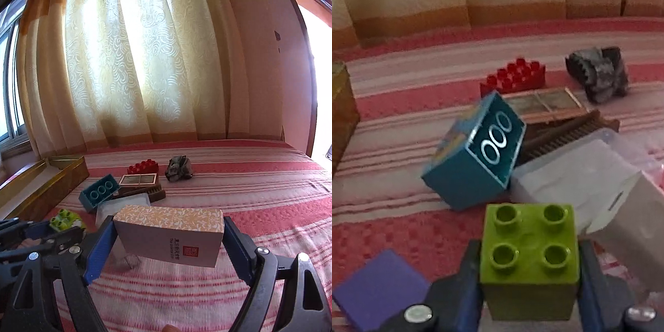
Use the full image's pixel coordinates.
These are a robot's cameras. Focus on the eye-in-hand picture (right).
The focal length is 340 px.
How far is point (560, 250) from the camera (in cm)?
10.1
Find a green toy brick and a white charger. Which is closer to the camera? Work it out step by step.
Green toy brick: at (529, 263), depth: about 10.1 cm
White charger: at (641, 229), depth: about 14.0 cm
Depths: 10.1 < 14.0
Closer: green toy brick
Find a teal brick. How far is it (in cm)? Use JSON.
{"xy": [475, 157], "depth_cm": 16.5}
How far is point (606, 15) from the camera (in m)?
0.523
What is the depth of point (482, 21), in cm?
47.1
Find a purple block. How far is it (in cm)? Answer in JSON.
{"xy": [378, 289], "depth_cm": 13.0}
